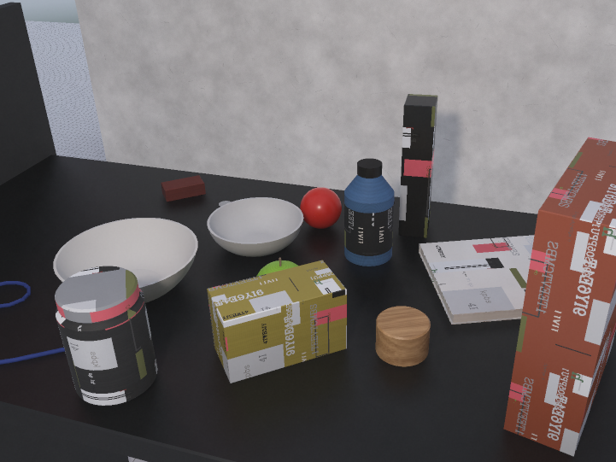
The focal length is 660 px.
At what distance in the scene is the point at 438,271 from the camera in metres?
0.78

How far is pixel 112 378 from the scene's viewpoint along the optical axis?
60.5cm

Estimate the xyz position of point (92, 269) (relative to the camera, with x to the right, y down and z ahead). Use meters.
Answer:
(-0.204, 0.036, 0.626)

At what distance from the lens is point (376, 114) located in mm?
1114

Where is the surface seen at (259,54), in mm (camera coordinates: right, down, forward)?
(-84, -305, 1131)

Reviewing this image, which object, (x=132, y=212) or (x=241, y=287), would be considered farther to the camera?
(x=132, y=212)

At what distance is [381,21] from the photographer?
3.398ft

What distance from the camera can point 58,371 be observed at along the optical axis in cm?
67.1

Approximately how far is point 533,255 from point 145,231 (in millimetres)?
515

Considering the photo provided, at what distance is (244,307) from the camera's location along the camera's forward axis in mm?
628

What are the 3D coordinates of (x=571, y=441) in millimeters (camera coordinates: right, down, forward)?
(221, 177, 551)

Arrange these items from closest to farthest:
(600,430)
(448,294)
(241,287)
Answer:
(600,430), (241,287), (448,294)

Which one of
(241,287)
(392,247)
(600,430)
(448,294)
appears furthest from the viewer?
(392,247)

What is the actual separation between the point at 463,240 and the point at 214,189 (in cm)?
39.8

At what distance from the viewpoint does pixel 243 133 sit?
121.8 cm

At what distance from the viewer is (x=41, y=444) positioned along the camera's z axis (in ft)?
4.11

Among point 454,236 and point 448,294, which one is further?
point 454,236

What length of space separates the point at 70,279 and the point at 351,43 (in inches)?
25.41

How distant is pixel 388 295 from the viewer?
2.515ft

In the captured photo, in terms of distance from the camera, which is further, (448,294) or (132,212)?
(132,212)

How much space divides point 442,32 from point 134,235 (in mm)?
559

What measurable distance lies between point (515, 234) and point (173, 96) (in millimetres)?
685

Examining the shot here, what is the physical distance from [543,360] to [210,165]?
86.9 cm
